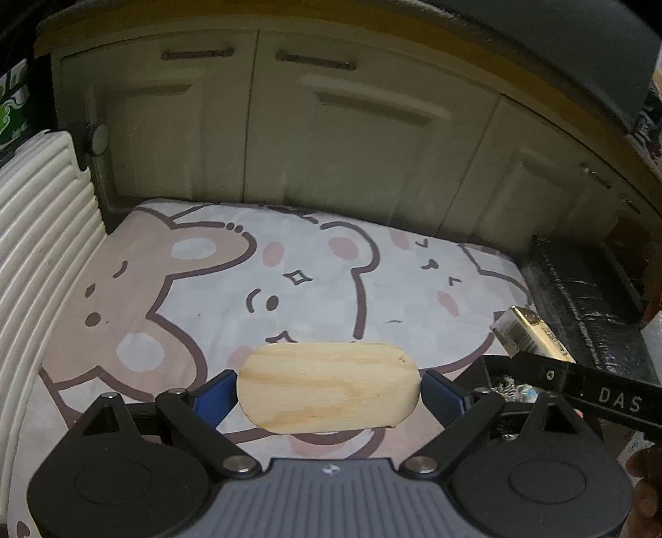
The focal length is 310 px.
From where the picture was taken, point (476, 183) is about 46.0 centimetres away.
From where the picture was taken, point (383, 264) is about 45.5 centimetres away.
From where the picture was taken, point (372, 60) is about 31.5 centimetres away.
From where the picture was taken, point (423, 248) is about 50.0 centimetres away.
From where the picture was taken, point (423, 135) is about 40.2 centimetres away.
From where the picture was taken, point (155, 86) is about 31.9 centimetres away.
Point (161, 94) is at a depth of 33.3 centimetres.
